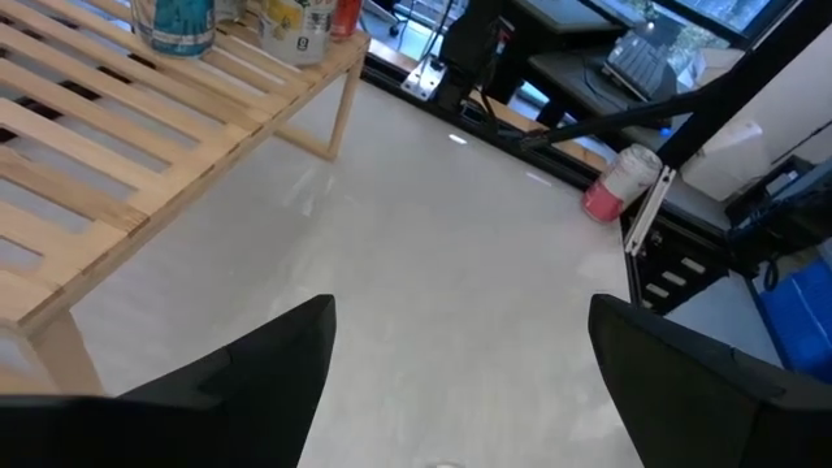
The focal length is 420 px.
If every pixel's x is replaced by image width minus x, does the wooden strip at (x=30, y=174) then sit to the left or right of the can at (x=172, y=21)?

Right.

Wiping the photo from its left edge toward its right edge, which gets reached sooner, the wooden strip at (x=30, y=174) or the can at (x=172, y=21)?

The wooden strip.

